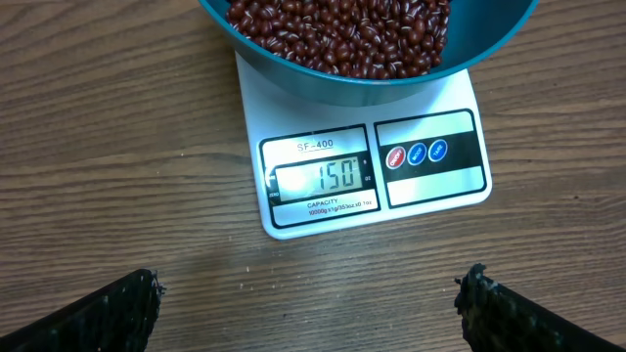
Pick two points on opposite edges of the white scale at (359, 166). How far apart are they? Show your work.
True span ≈ 15.0 cm
Edge pixels: (250, 149), (477, 111)
Span in pixels = √((477 - 250)² + (149 - 111)²) = 230 px
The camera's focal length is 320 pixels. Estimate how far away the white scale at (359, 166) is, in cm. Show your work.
Depth = focal length × true span / span in pixels = 320 × 15.0 / 230 = 20.9 cm
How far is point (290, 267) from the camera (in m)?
0.204
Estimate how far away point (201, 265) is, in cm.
20.0
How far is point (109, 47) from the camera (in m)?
0.223
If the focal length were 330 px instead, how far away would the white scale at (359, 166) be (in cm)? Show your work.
Depth = focal length × true span / span in pixels = 330 × 15.0 / 230 = 21.5 cm
